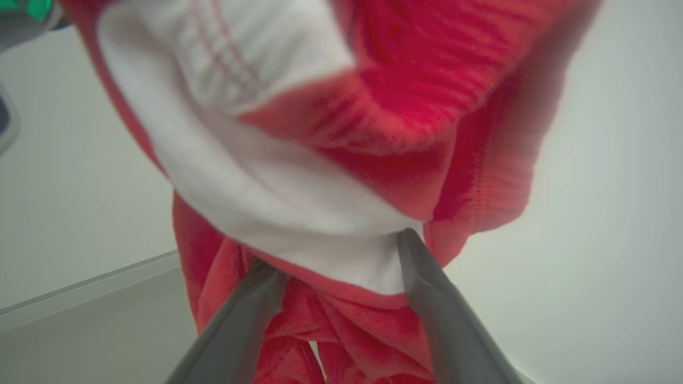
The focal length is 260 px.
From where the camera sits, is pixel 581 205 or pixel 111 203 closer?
pixel 581 205

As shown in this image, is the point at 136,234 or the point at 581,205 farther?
the point at 136,234

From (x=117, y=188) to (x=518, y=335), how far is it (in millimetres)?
935

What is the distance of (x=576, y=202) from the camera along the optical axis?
40.2cm

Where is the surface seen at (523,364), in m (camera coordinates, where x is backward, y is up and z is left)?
(-0.530, -0.358, -0.388)

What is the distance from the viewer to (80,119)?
1.607ft

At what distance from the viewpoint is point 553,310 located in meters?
0.465

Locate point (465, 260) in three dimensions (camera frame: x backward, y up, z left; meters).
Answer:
(-0.568, -0.145, -0.278)

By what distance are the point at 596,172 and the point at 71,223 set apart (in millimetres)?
1004

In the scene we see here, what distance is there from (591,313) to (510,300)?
126 mm

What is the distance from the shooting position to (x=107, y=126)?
52.4 cm

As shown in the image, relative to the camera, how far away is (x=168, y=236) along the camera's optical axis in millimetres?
730

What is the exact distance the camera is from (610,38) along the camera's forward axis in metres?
0.325

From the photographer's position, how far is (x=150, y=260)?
72.9 cm

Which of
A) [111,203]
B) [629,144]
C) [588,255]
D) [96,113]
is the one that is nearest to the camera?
[629,144]

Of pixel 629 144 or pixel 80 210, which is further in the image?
pixel 80 210

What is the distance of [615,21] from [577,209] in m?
0.269

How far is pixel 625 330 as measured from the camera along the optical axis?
15.39 inches

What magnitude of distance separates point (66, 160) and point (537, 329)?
0.993 m

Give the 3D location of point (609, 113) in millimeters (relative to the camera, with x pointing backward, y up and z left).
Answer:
(-348, 114, -382)

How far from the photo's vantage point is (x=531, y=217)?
454 millimetres

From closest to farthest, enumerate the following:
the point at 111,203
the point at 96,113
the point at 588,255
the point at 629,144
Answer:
1. the point at 629,144
2. the point at 588,255
3. the point at 96,113
4. the point at 111,203

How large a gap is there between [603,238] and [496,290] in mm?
215
